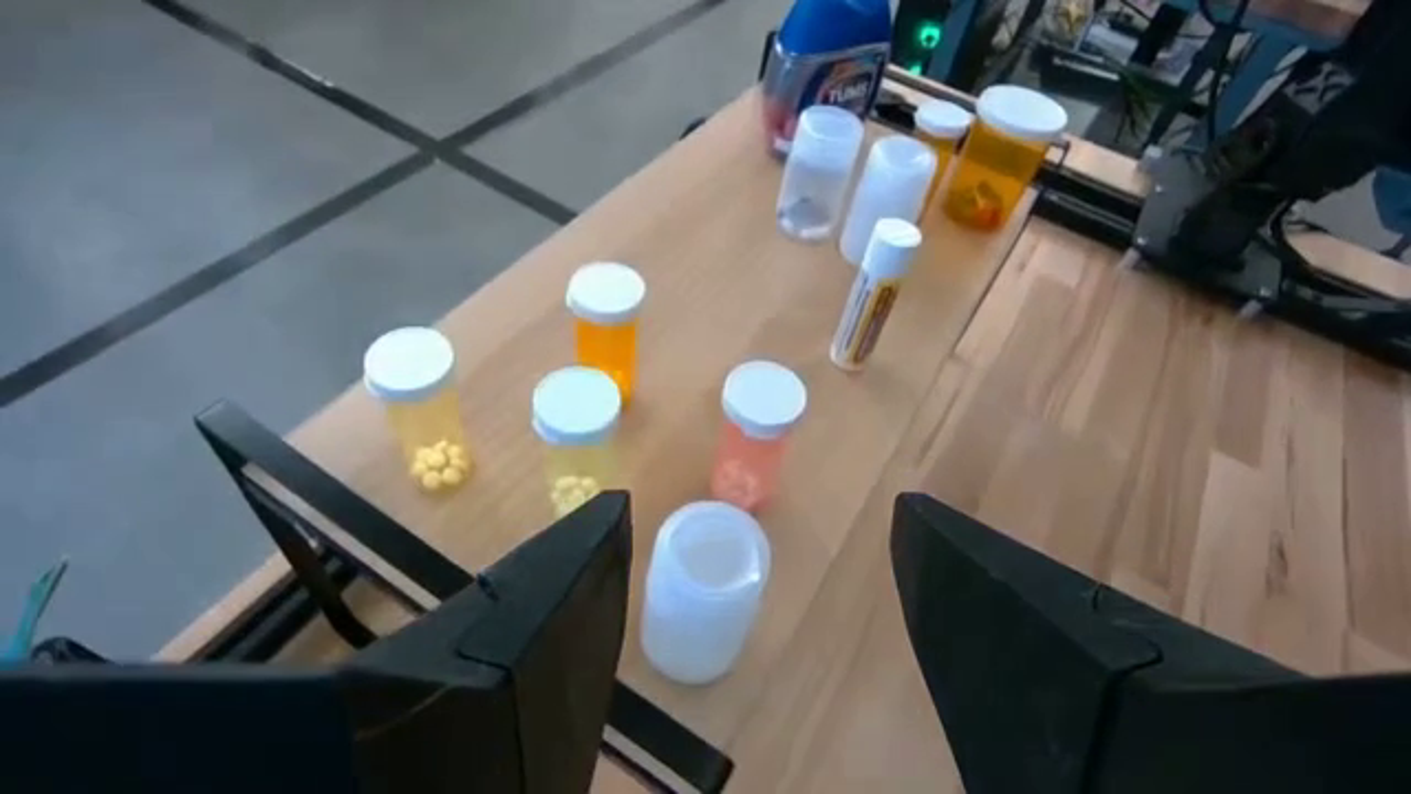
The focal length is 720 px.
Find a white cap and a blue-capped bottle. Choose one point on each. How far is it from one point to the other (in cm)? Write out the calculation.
White cap: pixel (408, 360), depth ≈ 21.8 cm
Blue-capped bottle: pixel (825, 67), depth ≈ 38.0 cm
Difference in the image plane ≈ 22.7 cm
Depth difference = 38.0 − 21.8 = 16.2 cm
Total distance = √(difference in the image plane² + depth difference²) = √(22.7² + 16.2²) = 27.9 cm
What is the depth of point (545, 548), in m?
0.084
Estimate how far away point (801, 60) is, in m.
0.377
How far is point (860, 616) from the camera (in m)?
0.404
